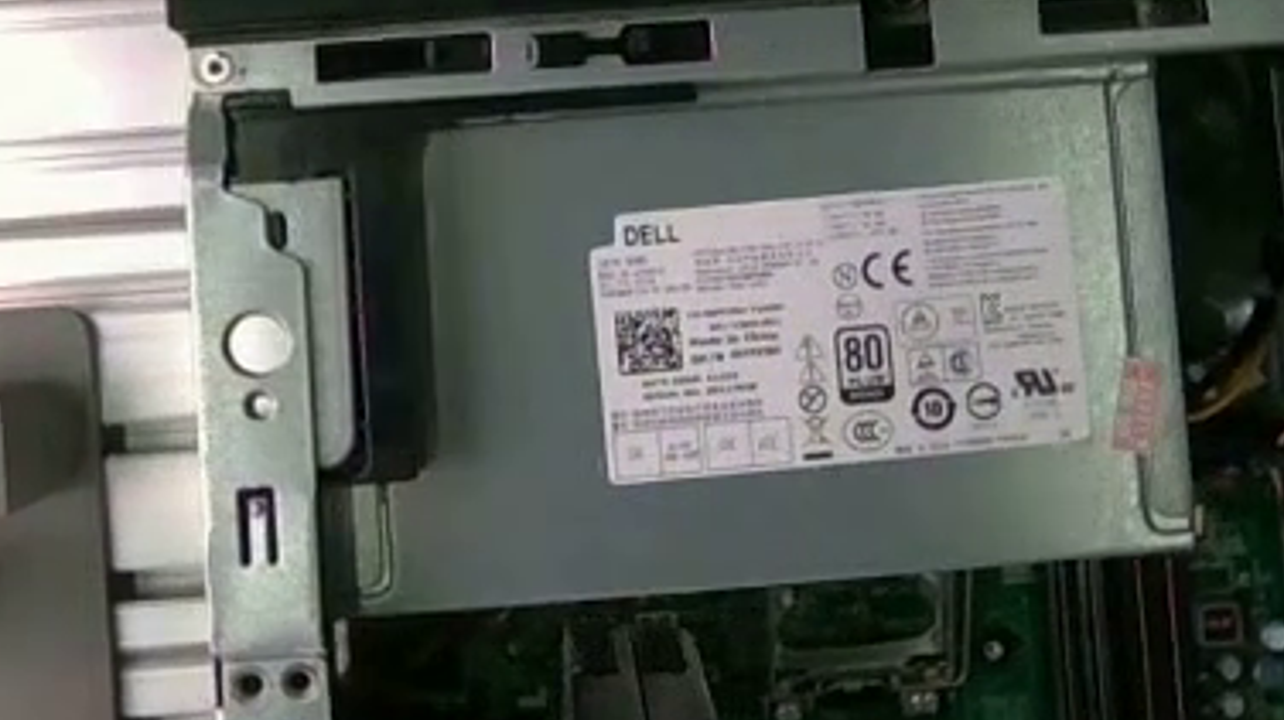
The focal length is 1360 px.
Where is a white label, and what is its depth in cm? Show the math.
Location: (882, 322)
Edge pixels: (600, 352), (1076, 309)
Size in the image = √((1076 − 600)² + (352 − 309)²) = 478 px
Real size ≈ 7.7 cm
Distance = focal length × real size / size in the image = 1360 × 7.7 / 478 = 21.9 cm
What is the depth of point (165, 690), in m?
0.364
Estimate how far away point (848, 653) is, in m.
0.344
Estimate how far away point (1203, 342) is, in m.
0.365
